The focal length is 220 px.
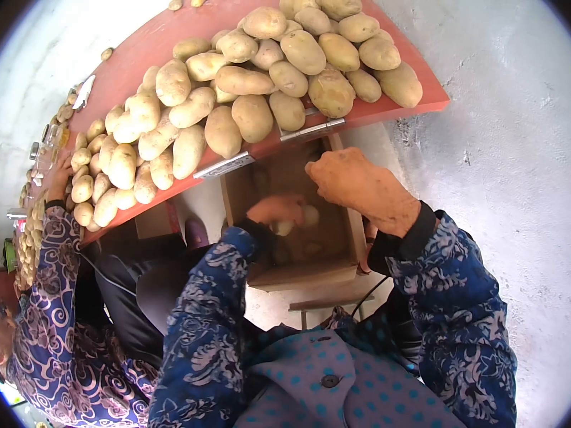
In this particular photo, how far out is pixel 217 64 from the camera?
26.1 centimetres

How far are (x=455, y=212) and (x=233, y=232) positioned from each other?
0.48 m

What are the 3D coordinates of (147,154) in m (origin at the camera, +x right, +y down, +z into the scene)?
(-0.220, -0.096, 0.292)

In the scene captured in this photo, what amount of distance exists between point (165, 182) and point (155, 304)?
207 mm

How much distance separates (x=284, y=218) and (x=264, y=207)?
0.165 feet

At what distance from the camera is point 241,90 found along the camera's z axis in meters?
0.26

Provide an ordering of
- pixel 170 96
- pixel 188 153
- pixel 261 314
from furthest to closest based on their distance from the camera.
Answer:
pixel 261 314 → pixel 188 153 → pixel 170 96

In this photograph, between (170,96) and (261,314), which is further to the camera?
(261,314)

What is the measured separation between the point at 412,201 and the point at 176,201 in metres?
0.80

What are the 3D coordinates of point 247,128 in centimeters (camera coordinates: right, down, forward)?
(-5.2, -11.7, 28.4)

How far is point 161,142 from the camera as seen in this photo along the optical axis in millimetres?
296

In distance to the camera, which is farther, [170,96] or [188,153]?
[188,153]

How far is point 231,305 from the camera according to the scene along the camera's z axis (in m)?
0.31

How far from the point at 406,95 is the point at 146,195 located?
1.464ft

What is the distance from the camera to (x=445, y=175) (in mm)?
400

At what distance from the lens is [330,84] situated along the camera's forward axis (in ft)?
0.85

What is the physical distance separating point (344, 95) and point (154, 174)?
320mm

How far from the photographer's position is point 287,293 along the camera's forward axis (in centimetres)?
72.0

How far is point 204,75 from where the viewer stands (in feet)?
0.87

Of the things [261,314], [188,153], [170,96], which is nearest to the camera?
[170,96]

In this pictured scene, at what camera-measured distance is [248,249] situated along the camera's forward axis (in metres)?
0.33

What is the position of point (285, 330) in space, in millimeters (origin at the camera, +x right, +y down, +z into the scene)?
(0, 227, 385)
